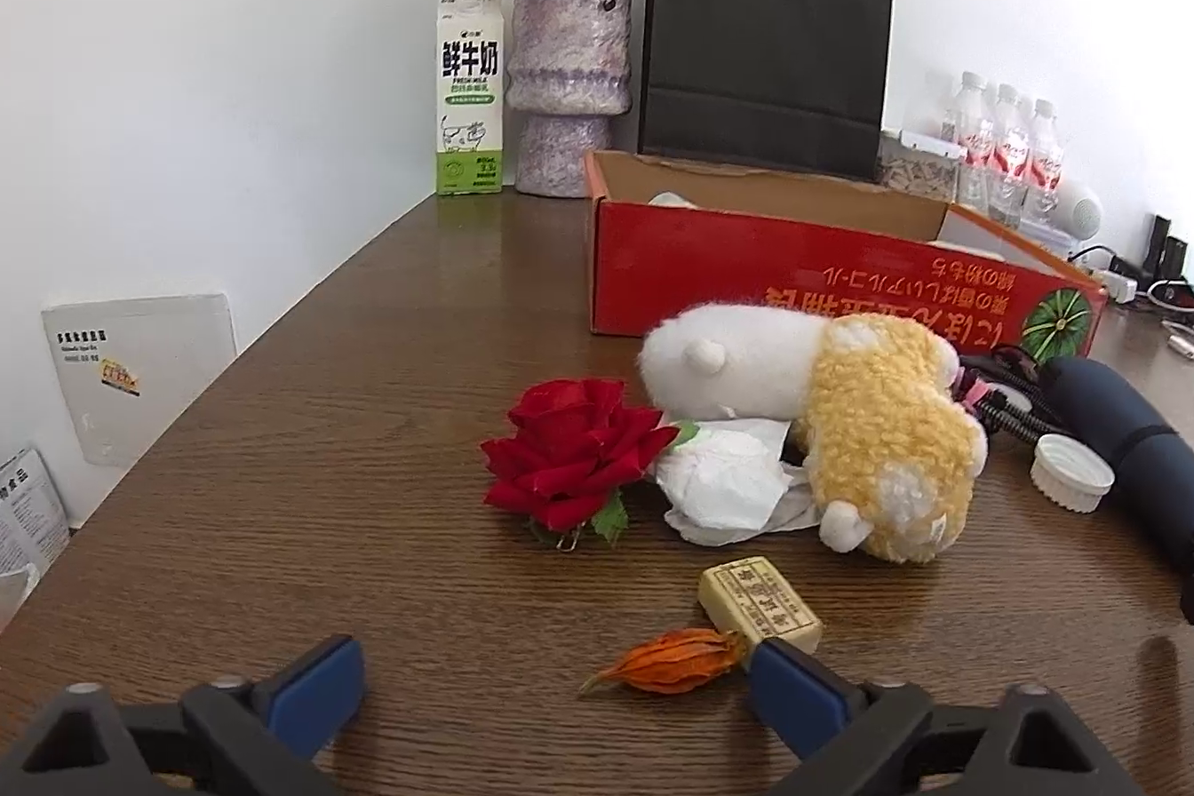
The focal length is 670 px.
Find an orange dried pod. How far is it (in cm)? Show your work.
Pixel: (672, 663)
Opposite edges: (659, 635), (670, 695)
Apparent size = √((670 - 659)² + (695 - 635)²) = 61 px
Physical size ≈ 1.5 cm
Distance from the camera = focal length · physical size / apparent size = 670 · 1.5 / 61 = 16.5 cm
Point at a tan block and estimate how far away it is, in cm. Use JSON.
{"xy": [761, 603], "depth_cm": 17.0}
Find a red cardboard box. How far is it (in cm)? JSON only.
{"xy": [744, 279], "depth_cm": 31.9}
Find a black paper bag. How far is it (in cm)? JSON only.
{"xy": [766, 48], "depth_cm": 56.1}
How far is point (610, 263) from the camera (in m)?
0.318
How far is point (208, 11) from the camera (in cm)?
63.4
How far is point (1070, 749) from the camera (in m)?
0.068
